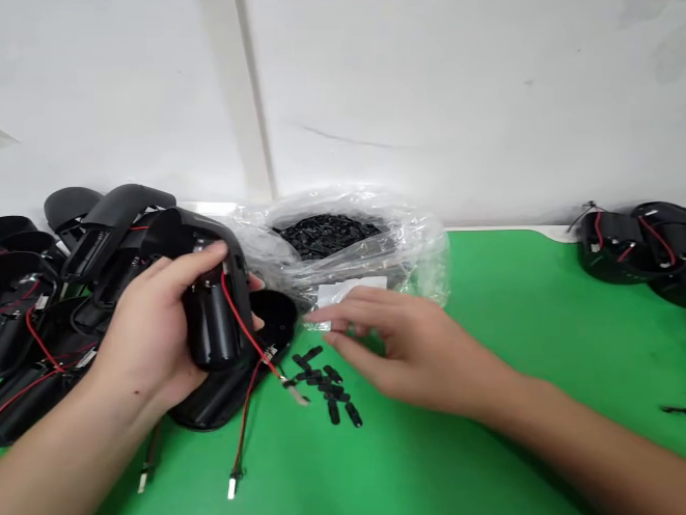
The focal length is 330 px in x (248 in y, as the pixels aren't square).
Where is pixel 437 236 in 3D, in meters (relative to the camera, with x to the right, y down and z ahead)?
(0.094, -0.029, 0.346)

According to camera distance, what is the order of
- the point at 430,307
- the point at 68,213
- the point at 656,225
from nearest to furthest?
the point at 430,307 → the point at 68,213 → the point at 656,225

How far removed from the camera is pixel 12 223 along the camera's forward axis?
0.318 metres

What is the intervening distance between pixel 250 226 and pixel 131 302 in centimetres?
17.0

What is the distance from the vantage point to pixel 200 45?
8.54 inches

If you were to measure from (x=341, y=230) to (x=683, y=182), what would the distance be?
434 millimetres

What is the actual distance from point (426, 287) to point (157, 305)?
24.5 centimetres

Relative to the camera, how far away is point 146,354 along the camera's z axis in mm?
164

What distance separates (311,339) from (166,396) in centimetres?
13.6

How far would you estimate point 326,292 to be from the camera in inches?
12.01

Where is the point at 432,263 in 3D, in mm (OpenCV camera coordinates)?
(87, 7, 340)

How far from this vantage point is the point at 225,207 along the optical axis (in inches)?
13.80

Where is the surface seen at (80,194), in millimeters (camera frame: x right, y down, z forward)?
(-265, -84, 297)

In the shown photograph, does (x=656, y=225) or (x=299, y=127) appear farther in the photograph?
(x=656, y=225)

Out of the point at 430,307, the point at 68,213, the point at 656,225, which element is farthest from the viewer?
the point at 656,225

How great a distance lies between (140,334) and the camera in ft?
0.531

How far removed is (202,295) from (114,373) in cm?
7.0

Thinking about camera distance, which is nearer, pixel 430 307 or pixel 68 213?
pixel 430 307

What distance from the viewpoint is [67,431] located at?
0.152 metres

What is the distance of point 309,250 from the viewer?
344 millimetres

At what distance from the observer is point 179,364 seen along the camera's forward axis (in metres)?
0.183

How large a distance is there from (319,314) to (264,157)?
0.211m
